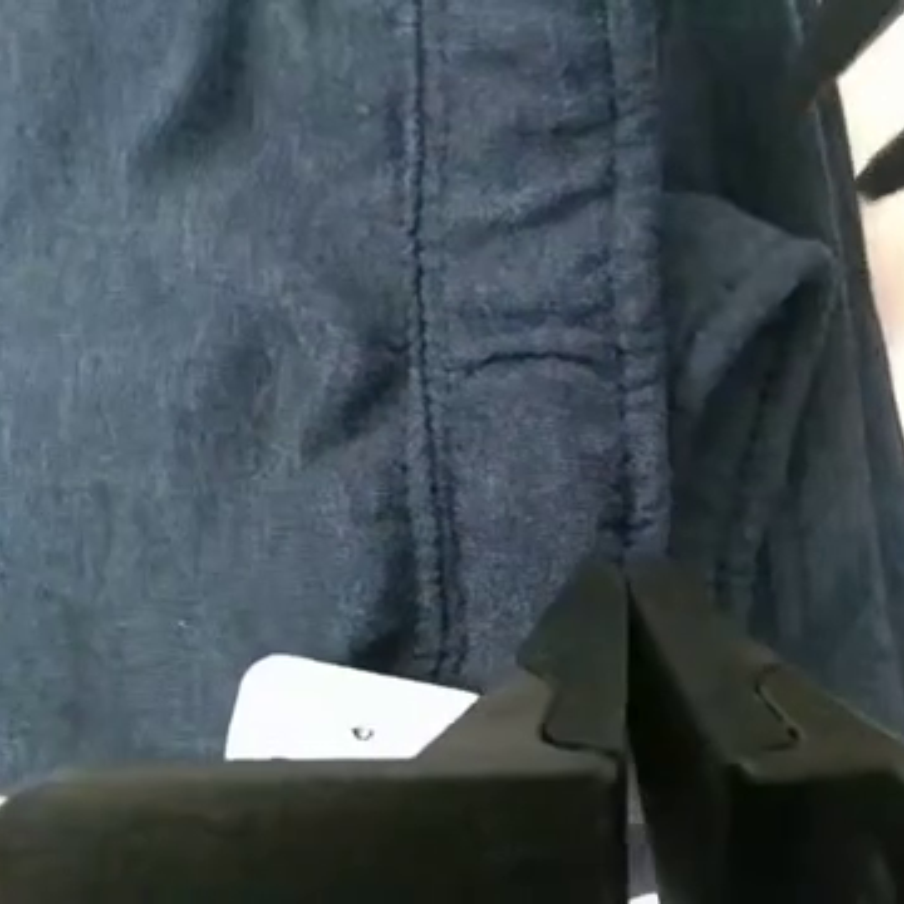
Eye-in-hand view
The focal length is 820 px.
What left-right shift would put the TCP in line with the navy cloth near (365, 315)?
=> 3.3 cm to the left
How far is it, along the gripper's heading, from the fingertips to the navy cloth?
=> 1.1 cm
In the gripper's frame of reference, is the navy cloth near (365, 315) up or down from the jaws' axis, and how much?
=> 3.5 cm up
